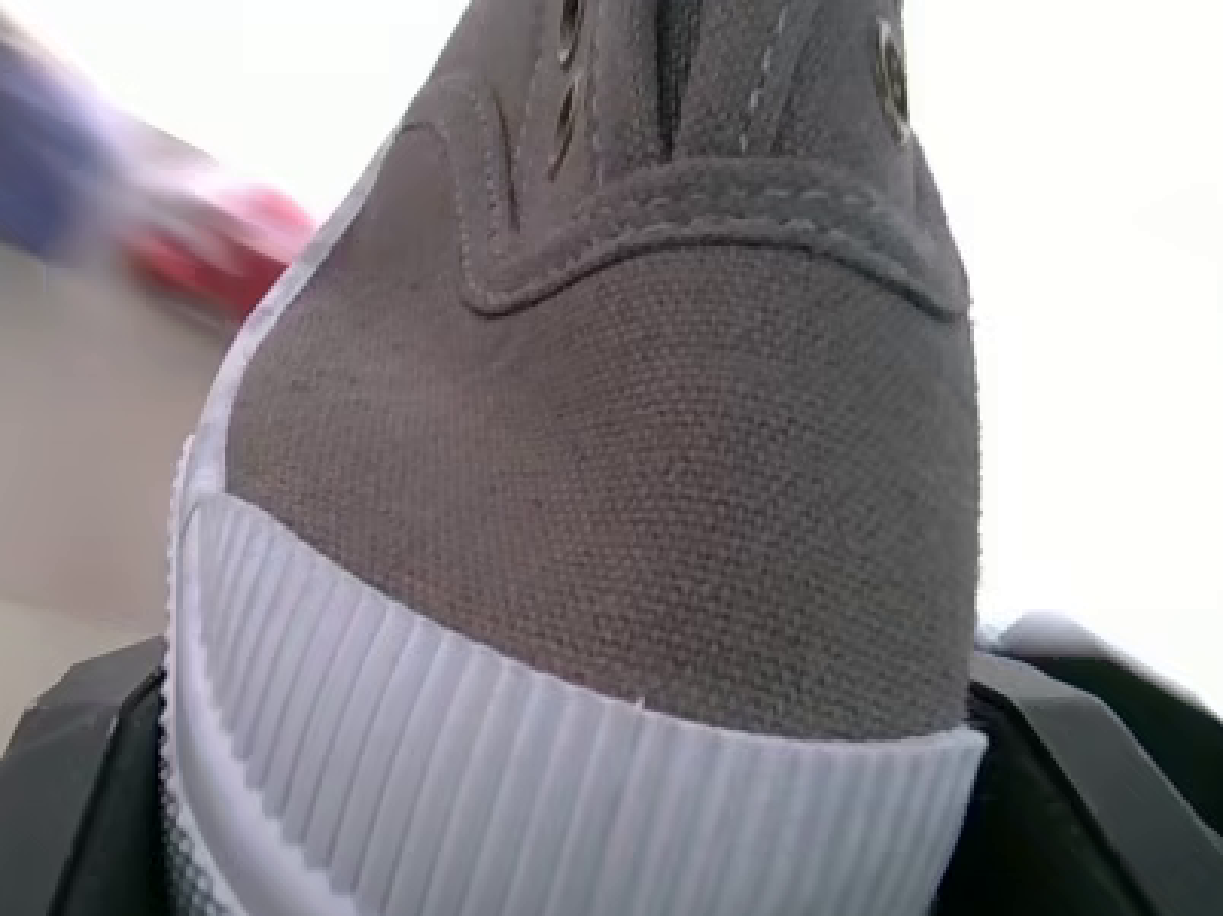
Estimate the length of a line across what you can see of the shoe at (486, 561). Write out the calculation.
True span ≈ 5.1 cm
Edges: (171, 561), (975, 561)
Span in pixels = 975 - 171 = 804 px
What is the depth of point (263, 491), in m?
0.08
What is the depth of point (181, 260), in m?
0.45
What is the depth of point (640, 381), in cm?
6.9
